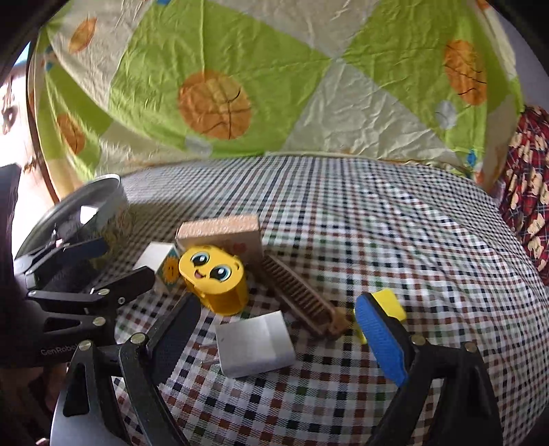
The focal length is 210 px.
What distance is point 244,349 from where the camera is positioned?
11.6 cm

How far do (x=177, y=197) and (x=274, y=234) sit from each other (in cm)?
19.8

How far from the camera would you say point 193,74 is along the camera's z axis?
0.295 m

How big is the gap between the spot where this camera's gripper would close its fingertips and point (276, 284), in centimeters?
3.3

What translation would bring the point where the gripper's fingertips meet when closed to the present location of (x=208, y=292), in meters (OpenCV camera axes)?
(-0.049, 0.003, 0.011)

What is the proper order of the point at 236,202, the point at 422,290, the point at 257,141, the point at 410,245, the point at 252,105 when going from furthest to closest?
1. the point at 257,141
2. the point at 252,105
3. the point at 236,202
4. the point at 410,245
5. the point at 422,290

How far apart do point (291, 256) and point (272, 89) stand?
311mm

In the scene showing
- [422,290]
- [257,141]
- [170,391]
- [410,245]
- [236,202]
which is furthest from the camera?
[257,141]

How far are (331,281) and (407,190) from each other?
0.227m

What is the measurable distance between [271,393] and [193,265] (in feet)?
0.371

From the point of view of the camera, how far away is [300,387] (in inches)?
4.37

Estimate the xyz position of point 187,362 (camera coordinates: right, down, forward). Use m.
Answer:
(-0.065, 0.092, 0.125)

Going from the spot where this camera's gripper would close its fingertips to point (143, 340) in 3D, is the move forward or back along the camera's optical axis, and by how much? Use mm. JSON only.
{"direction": "back", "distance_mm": 65}

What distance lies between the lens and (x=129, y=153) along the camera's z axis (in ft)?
1.418

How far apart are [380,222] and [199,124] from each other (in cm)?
38.3

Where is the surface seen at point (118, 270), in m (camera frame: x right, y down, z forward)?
(-0.191, 0.041, 0.199)

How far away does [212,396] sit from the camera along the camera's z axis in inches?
4.16

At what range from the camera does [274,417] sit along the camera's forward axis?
0.095 metres

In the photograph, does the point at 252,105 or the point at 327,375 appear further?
the point at 252,105

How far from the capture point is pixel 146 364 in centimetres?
5.5

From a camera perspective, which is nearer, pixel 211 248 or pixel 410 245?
pixel 211 248

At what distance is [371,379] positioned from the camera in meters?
0.108

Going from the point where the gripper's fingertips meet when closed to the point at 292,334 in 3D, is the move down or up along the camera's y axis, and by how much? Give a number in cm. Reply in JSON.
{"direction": "down", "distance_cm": 3.5}

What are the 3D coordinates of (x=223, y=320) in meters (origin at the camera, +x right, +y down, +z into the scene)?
(-0.042, 0.067, 0.154)

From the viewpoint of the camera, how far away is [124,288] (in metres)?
0.106

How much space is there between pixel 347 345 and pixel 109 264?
0.279 meters

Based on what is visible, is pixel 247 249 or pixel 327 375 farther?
pixel 247 249
